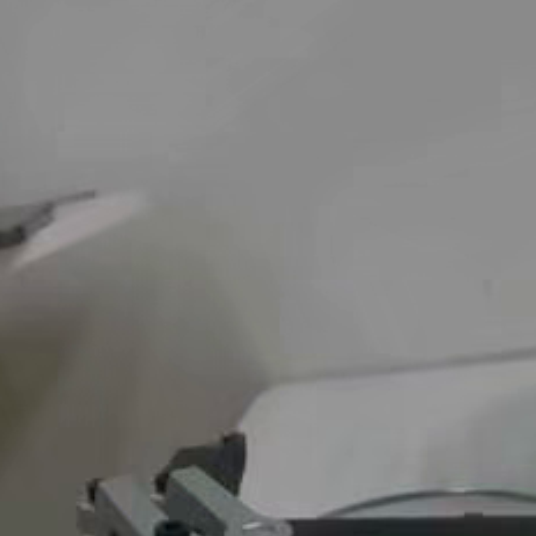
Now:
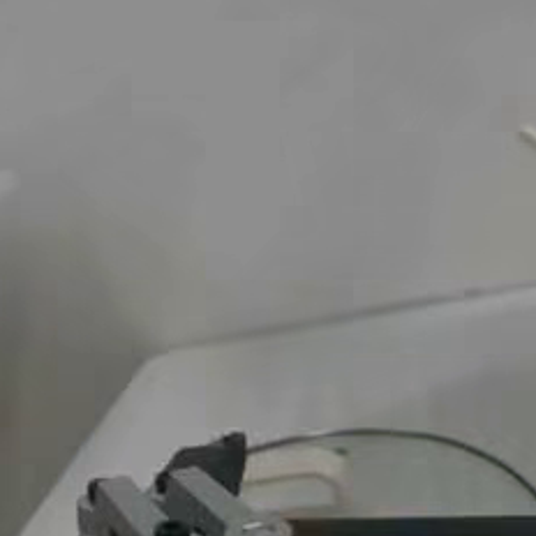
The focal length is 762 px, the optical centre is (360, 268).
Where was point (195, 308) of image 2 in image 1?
[315, 340]
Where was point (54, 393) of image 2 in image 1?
[169, 416]
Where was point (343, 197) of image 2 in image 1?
[477, 233]
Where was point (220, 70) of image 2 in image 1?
[357, 97]
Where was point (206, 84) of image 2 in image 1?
[342, 111]
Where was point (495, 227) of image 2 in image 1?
out of view
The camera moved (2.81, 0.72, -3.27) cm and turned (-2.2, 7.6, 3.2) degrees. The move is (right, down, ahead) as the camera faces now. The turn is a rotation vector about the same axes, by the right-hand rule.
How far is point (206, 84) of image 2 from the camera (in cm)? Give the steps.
Match in image 1: (342, 111)
Lens distortion: small
Corrected for the turn = (342, 111) rotated by (2.2, -7.6, -3.2) degrees = (230, 82)
Disparity in x = 230 - 206 = 24 px
Pixels from centre = 230 - 360 = -130 px
Depth = (focal length * move right - pixels from centre * move ahead) / disparity = (762 * 2.81 - (-130) * (-3.27)) / 24 = (2141.22 - 425.1) / 24 = 1716.12 / 24 = 71.5 cm
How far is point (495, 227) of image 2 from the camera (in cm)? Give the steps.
Match in image 1: out of view, so can't triangulate
Depth ~ 73.3 cm
